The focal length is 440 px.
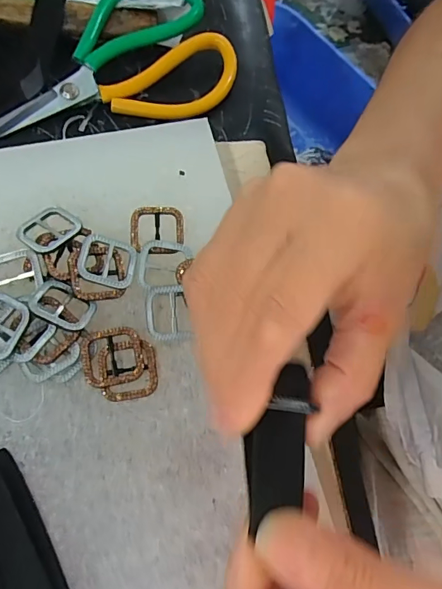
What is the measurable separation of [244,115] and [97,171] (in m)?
0.132

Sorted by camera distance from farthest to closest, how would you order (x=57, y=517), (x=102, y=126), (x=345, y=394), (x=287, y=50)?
(x=287, y=50)
(x=102, y=126)
(x=57, y=517)
(x=345, y=394)

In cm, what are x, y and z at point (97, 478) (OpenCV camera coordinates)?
(-5.6, 8.4, 19.8)

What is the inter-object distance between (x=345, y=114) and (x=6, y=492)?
4.172ft

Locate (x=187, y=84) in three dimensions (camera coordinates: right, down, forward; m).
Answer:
(-0.025, -0.158, 0.329)

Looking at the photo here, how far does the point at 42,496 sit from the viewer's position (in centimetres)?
19.3

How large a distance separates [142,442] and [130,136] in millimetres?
171

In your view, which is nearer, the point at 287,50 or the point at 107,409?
the point at 107,409

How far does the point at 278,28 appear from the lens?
3.740 ft

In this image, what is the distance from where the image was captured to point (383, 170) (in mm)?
179

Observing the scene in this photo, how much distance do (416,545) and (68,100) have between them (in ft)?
1.314

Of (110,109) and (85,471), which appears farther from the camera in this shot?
(110,109)

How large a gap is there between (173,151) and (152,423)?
0.500ft

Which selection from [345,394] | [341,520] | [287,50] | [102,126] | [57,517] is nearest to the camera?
[345,394]

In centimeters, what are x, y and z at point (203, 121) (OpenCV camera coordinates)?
(-1.1, -10.4, 26.4)

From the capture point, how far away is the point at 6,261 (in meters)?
0.222

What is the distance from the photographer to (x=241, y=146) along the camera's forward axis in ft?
0.945

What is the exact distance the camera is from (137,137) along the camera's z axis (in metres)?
0.257

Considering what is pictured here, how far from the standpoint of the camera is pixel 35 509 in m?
0.191

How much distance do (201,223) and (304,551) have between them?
6.50 inches

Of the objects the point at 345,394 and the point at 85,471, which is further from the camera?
the point at 85,471

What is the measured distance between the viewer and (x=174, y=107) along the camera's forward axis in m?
0.316

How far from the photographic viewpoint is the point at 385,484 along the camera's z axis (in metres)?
0.341
